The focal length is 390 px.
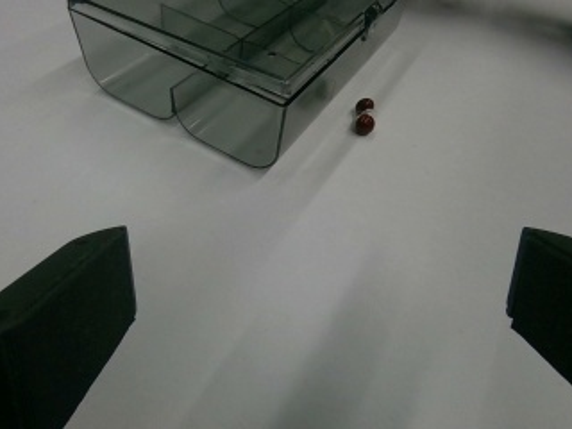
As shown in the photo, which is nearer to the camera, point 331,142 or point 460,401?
point 460,401

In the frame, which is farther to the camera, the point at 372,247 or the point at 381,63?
the point at 381,63

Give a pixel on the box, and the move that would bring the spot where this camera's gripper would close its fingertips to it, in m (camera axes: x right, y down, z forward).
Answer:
(238, 61), offset (-0.030, -0.074, 0.055)

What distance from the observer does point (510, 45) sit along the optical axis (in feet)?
1.097

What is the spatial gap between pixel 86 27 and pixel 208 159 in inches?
3.51

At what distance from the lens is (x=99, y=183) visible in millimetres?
183

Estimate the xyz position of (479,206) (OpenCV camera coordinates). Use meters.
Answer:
(0.105, -0.004, 0.210)

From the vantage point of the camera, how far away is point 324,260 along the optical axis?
17.4 cm

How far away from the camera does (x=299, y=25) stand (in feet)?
0.955

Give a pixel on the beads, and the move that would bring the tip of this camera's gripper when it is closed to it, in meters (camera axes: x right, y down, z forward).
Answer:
[365,115], offset (0.037, -0.066, 0.114)

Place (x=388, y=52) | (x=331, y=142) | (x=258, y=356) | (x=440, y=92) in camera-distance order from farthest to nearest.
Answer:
(x=388, y=52), (x=440, y=92), (x=331, y=142), (x=258, y=356)

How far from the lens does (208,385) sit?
0.447 feet

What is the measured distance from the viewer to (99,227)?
168 mm

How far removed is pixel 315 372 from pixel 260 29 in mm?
232

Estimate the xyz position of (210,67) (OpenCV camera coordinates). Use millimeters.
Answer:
(-34, -65, 171)

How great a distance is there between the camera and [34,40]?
9.64 inches

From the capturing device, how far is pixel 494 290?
0.584 feet

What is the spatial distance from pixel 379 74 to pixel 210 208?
16.8 cm

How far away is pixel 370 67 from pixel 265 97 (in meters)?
0.142
